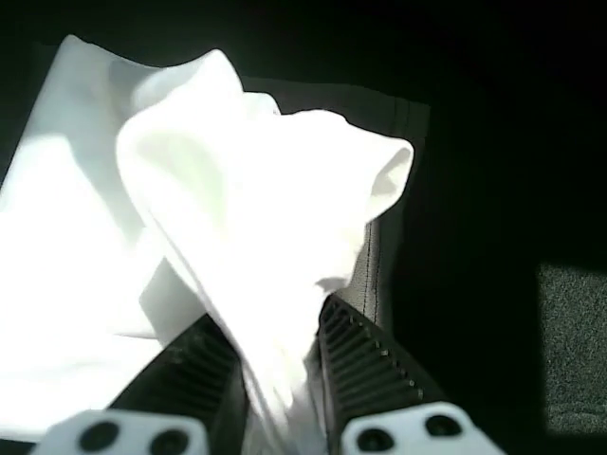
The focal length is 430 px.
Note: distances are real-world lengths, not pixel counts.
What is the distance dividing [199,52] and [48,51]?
0.225 feet

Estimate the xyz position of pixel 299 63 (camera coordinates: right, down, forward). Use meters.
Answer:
(-0.001, -0.087, 0.237)

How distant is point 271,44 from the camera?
234 mm

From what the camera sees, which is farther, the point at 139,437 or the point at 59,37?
the point at 59,37

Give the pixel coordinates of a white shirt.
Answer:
(238, 190)

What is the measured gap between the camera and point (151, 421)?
75mm

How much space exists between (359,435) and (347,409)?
0.010 m

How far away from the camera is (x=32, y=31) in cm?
19.6

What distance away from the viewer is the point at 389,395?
0.088m

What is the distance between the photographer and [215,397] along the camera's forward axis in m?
0.088

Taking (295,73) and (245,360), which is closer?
(245,360)

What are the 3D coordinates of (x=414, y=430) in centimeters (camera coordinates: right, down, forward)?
(2.0, 3.6, 7.5)

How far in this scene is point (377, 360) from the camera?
0.098 metres

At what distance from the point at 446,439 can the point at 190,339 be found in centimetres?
5.9

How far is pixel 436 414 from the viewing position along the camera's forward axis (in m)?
0.078

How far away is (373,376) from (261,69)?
183 millimetres

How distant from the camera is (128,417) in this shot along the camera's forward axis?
0.075 metres

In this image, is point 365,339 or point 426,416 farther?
point 365,339
